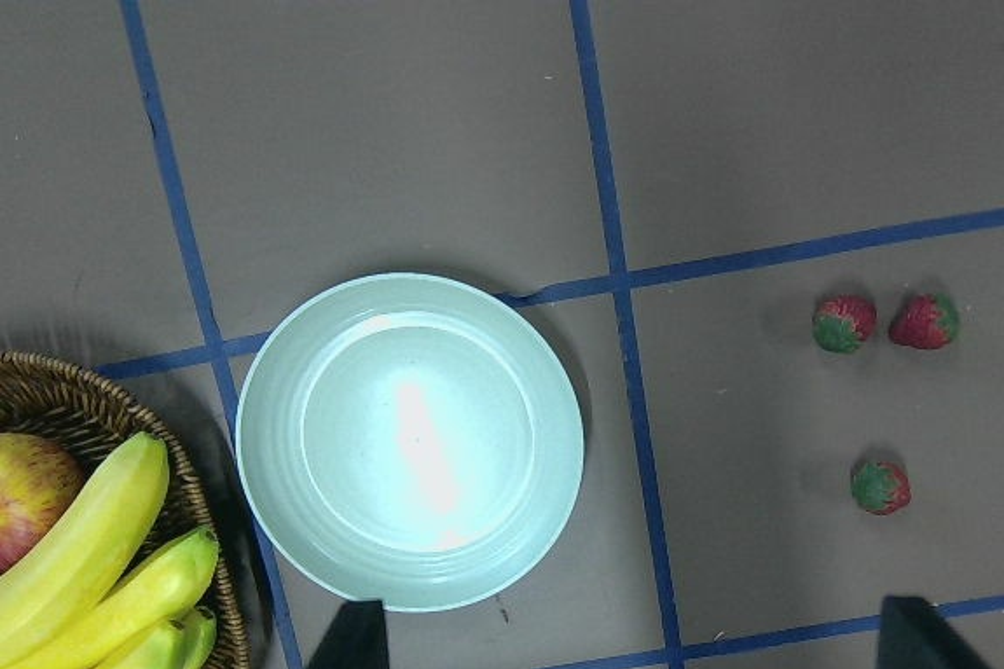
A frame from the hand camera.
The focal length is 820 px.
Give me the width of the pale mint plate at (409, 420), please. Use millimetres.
195
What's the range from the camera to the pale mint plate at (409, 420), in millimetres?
476
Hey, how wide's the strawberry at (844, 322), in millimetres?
32
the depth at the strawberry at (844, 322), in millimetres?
443
